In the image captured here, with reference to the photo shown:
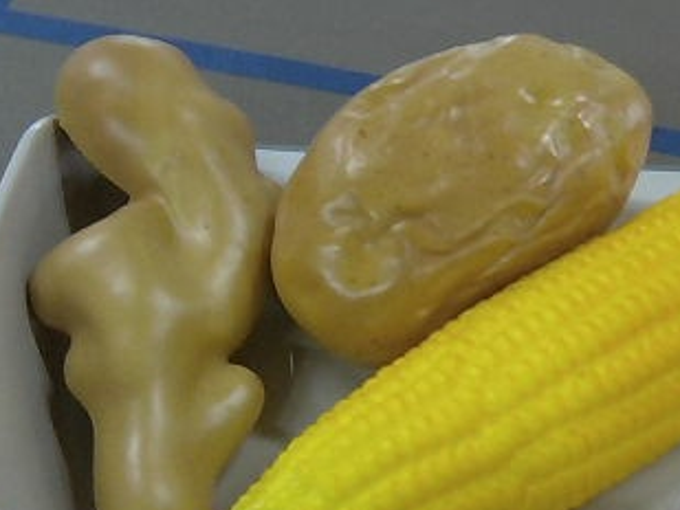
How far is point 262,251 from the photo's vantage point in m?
0.220

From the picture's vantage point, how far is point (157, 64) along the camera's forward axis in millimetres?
237

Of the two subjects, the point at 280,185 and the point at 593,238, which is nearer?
the point at 593,238

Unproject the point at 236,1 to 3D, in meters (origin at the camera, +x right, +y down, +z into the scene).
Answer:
(-0.031, -0.078, 0.325)

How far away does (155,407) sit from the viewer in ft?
0.659

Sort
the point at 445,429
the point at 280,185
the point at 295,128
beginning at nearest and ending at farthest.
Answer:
1. the point at 445,429
2. the point at 280,185
3. the point at 295,128

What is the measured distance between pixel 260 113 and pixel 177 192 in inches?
3.20

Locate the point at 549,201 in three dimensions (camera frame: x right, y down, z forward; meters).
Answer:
(0.041, -0.011, 0.201)

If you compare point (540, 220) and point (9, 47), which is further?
point (9, 47)

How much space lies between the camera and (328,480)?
0.178 metres

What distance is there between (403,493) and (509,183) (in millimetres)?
65

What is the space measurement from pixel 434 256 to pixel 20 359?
87 millimetres

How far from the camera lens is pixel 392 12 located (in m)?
0.320

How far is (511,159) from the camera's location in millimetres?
202

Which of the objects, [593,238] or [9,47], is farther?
[9,47]

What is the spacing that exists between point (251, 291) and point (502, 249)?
0.053 meters

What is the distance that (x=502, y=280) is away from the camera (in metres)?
0.204

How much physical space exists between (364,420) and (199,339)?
42mm

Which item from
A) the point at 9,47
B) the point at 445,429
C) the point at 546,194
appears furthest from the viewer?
the point at 9,47

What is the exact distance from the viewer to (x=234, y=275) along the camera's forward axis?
0.702 feet

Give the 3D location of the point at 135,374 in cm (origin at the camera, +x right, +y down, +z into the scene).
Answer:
(-3.9, 2.3, 20.2)

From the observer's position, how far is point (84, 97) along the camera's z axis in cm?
23.3

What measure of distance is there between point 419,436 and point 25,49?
19.4cm
